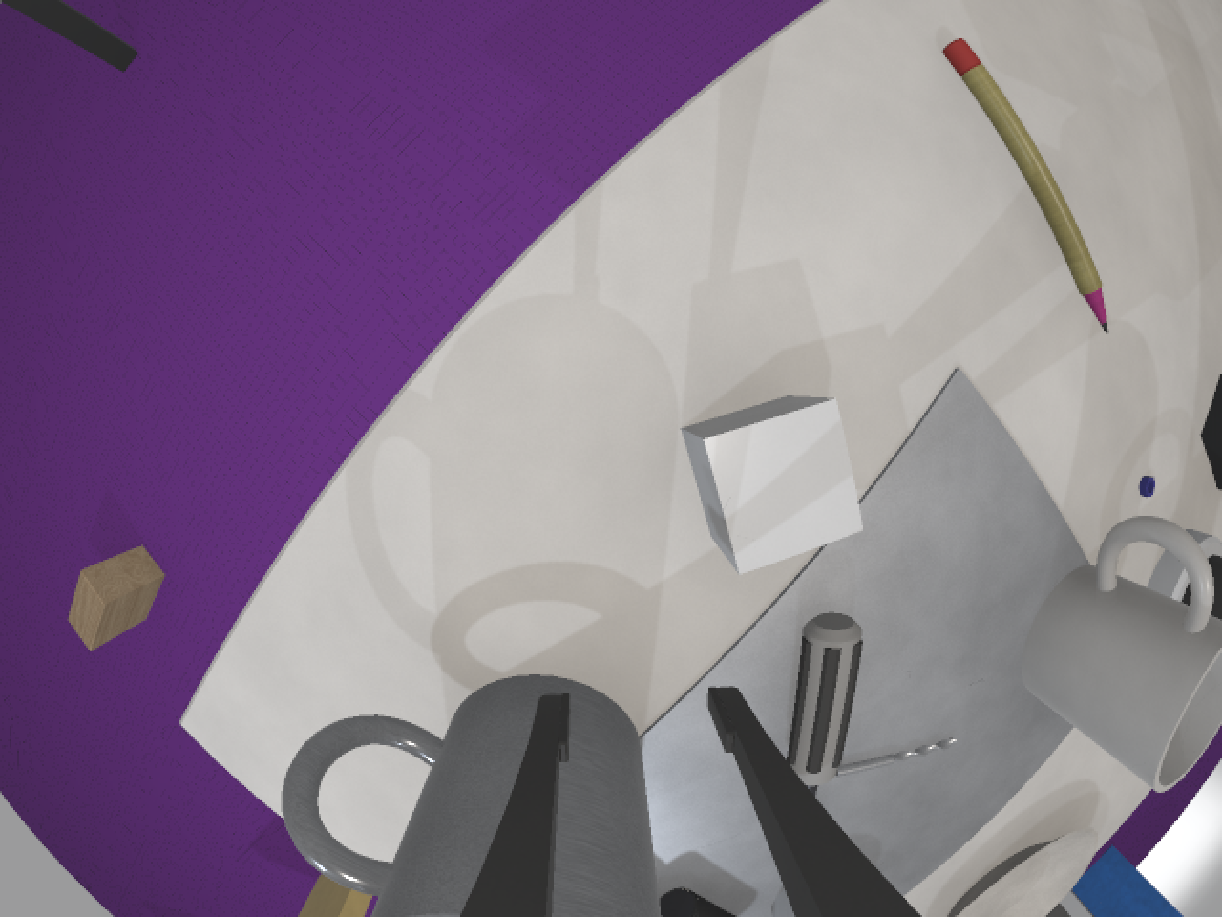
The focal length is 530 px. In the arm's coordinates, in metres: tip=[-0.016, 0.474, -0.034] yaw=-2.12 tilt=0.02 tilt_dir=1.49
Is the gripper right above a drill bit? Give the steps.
Drill bit: pixel (890, 759)
Where the gripper would land: (626, 596)
Error right in the image ~ 0.111 m
Error up in the image ~ -0.081 m
Image right, in the arm's axes = (cos(yaw), sin(yaw)) = (cos(-2.12), sin(-2.12)) = (-0.522, -0.853)
Image up, in the arm's axes = (-sin(yaw), cos(yaw)) = (0.853, -0.522)
Move = error right * image right + error up * image up = 0.111 * (-0.522, -0.853) + (-0.081) * (0.853, -0.522) = (-0.127, -0.052) m
Target = tip + move = (-0.016, 0.474) + (-0.127, -0.052) = (-0.143, 0.422) m
Length of the move = sqrt((-0.127)**2 + (-0.052)**2) = 0.137 m
Lined up (within 0.02 m)? 0.137 >= 0.02, so no
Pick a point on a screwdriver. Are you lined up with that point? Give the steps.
Screwdriver: pixel (823, 696)
Where the gripper would land: (626, 596)
Error right in the image ~ 0.063 m
Error up in the image ~ -0.030 m
Image right, in the arm's axes = (cos(yaw), sin(yaw)) = (cos(-2.12), sin(-2.12)) = (-0.522, -0.853)
Image up, in the arm's axes = (-sin(yaw), cos(yaw)) = (0.853, -0.522)
Move = error right * image right + error up * image up = 0.063 * (-0.522, -0.853) + (-0.030) * (0.853, -0.522) = (-0.058, -0.038) m
Target = tip + move = (-0.016, 0.474) + (-0.058, -0.038) = (-0.074, 0.436) m
Length of the move = sqrt((-0.058)**2 + (-0.038)**2) = 0.069 m
Lined up (within 0.02 m)? 0.069 >= 0.02, so no
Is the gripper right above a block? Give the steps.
Block: pixel (774, 480)
Where the gripper would land: (626, 596)
Error right in the image ~ 0.035 m
Error up in the image ~ 0.044 m
Image right, in the arm's axes = (cos(yaw), sin(yaw)) = (cos(-2.12), sin(-2.12)) = (-0.522, -0.853)
Image up, in the arm's axes = (-sin(yaw), cos(yaw)) = (0.853, -0.522)
Move = error right * image right + error up * image up = 0.035 * (-0.522, -0.853) + 0.044 * (0.853, -0.522) = (0.019, -0.053) m
Target = tip + move = (-0.016, 0.474) + (0.019, -0.053) = (0.003, 0.421) m
Length of the move = sqrt(0.019**2 + (-0.053)**2) = 0.056 m
Lined up (within 0.02 m)? 0.056 >= 0.02, so no
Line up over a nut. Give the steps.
Nut: pixel (1146, 486)
Where the gripper would land: (626, 596)
Error right in the image ~ 0.257 m
Error up in the image ~ 0.030 m
Image right, in the arm's axes = (cos(yaw), sin(yaw)) = (cos(-2.12), sin(-2.12)) = (-0.522, -0.853)
Image up, in the arm's axes = (-sin(yaw), cos(yaw)) = (0.853, -0.522)
Move = error right * image right + error up * image up = 0.257 * (-0.522, -0.853) + 0.030 * (0.853, -0.522) = (-0.109, -0.235) m
Target = tip + move = (-0.016, 0.474) + (-0.109, -0.235) = (-0.125, 0.239) m
Length of the move = sqrt((-0.109)**2 + (-0.235)**2) = 0.259 m
Lined up before the move (within 0.02 m)? 0.259 >= 0.02, so no
